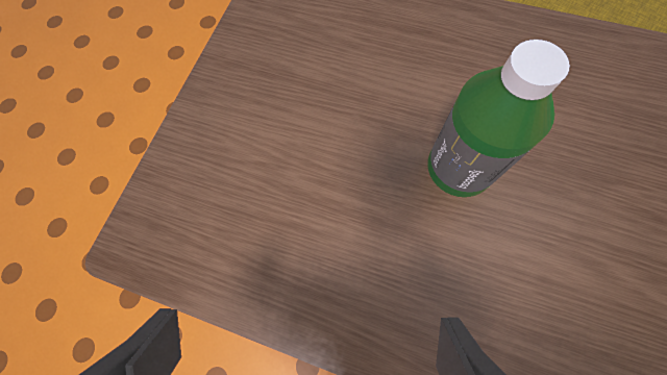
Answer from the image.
Q: The bottle is on the left or the right of the end effector?
A: Right
Q: Operator question: is the surface at (207, 41) on the right of the gripper?
A: Nope
Q: I'm trying to aim at the surface at (344, 16) — tell me the sideways and up/down shift.
A: Right by 0.017 meters / up by 0.187 meters
Q: How far ahead, along the approach direction, is the bottle from the gripper fingers?
A: 0.095 meters
Q: Would a 0.2 meters advance of the TCP along its approach vector fall short of the surface at (207, 41)?
A: Yep
Q: Relative to the claw's center line in the wrist camera, how far up or down is the bottle?
A: Up by 0.081 meters
Q: Up or down, going by the wrist camera, to point the end effector at the surface at (207, 41)?
A: Up
